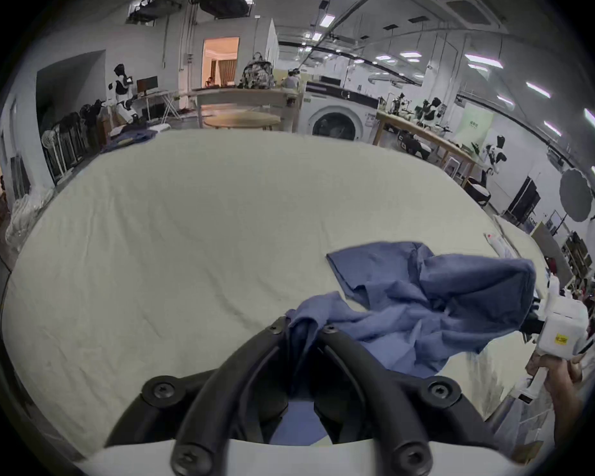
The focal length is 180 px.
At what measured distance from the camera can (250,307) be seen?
227 mm

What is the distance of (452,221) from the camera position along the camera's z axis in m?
0.476

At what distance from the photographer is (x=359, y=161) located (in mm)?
641

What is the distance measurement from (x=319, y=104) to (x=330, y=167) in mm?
910

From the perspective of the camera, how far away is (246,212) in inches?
13.59

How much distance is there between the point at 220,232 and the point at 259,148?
1.358 ft

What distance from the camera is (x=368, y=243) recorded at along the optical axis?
0.335m

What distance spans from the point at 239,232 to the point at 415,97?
742.6 cm

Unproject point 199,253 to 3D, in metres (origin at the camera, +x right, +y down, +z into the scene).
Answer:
(-0.155, 0.025, 0.264)

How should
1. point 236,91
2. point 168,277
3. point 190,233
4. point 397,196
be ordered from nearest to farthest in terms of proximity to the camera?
point 168,277 < point 190,233 < point 397,196 < point 236,91

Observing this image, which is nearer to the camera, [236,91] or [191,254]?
[191,254]

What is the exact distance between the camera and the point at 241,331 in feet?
0.668

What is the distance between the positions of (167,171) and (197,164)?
91mm

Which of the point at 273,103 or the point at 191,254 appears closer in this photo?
the point at 191,254

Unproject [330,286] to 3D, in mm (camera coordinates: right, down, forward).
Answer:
(49, 74, 267)

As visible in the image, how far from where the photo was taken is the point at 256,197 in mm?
382

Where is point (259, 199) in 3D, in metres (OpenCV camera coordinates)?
(-0.082, -0.082, 0.378)

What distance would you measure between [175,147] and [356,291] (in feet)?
2.406

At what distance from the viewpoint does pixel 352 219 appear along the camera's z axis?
383 millimetres

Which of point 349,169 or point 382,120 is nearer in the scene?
point 349,169

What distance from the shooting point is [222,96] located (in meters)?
1.032

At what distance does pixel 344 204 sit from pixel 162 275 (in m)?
0.394

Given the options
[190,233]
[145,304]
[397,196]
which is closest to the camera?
[145,304]
